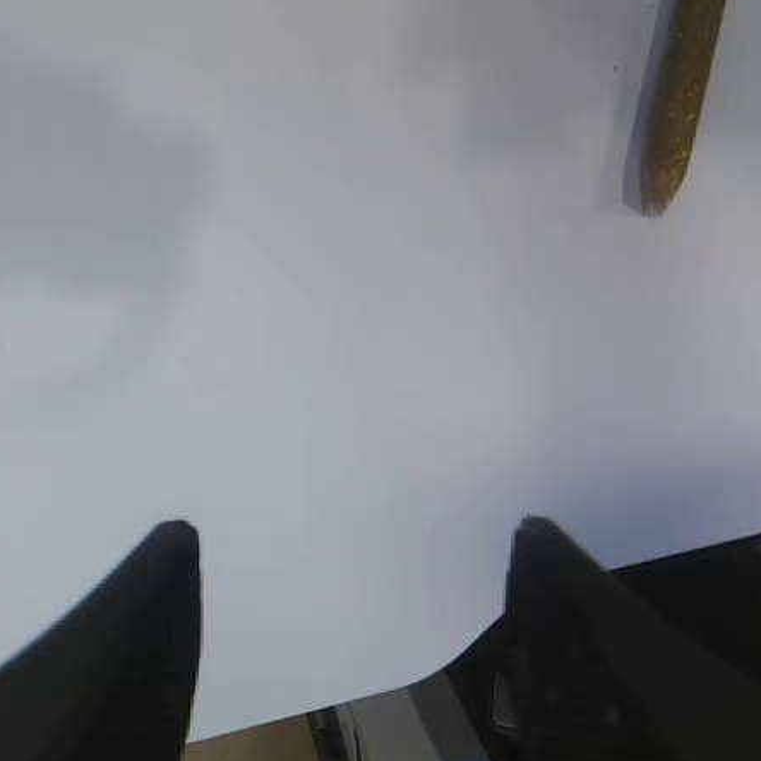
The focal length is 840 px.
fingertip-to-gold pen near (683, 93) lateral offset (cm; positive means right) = +10.2
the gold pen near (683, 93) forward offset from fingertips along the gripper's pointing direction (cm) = 17.1
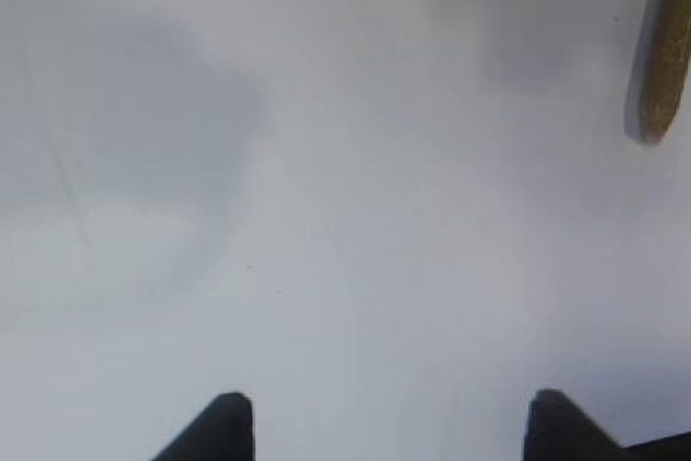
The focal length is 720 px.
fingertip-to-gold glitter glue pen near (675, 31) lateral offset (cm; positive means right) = +10.5
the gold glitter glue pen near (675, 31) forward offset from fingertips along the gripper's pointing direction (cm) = 17.6
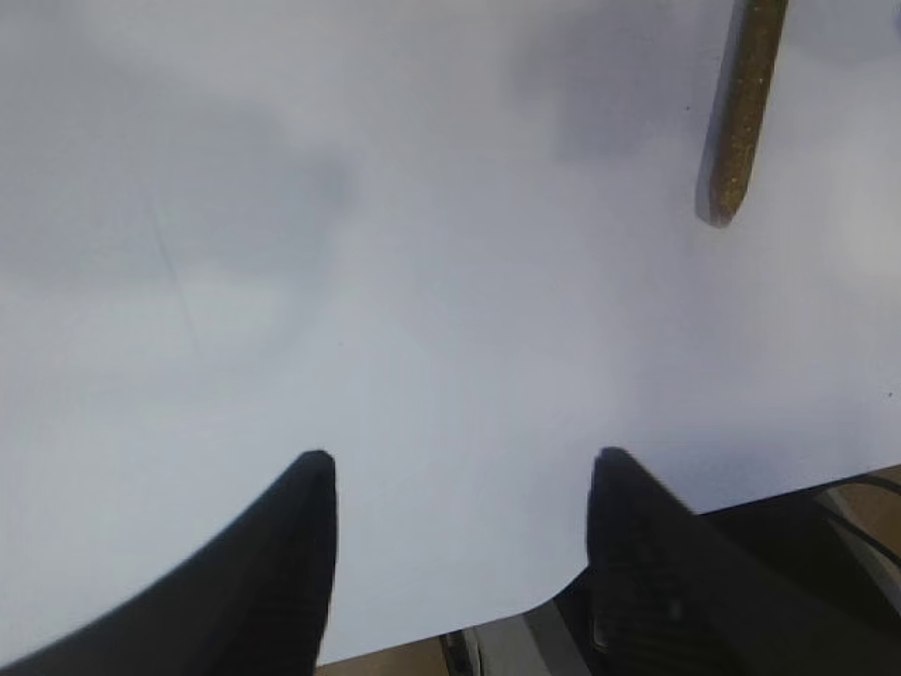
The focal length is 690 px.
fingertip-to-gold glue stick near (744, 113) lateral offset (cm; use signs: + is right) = +10.7
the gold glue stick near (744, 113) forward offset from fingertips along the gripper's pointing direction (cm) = 17.2
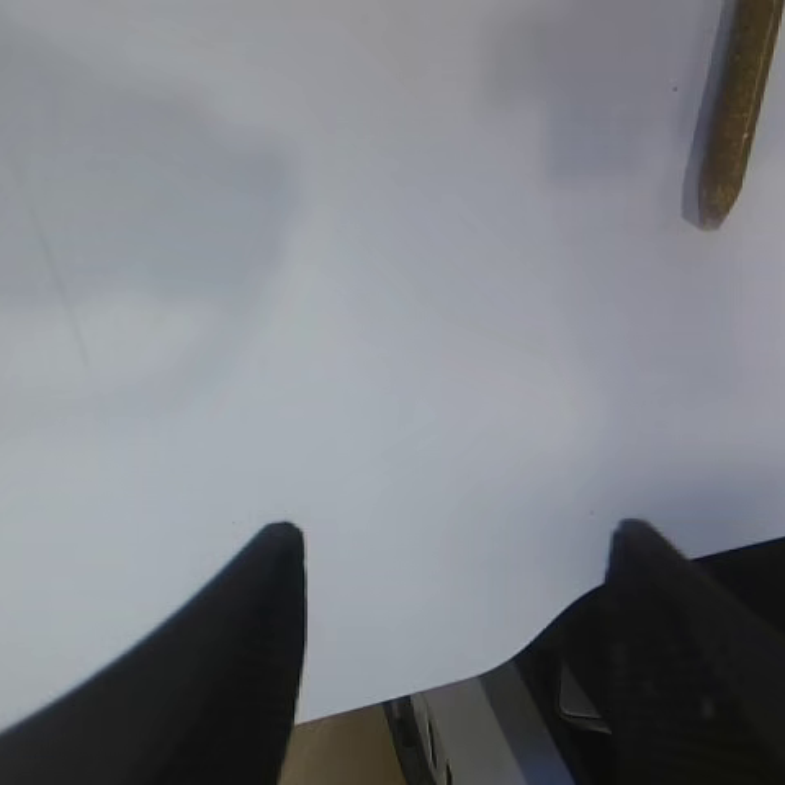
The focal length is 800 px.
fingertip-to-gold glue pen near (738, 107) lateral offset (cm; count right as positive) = +9.4
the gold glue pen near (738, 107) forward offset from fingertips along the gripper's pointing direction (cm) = 17.8
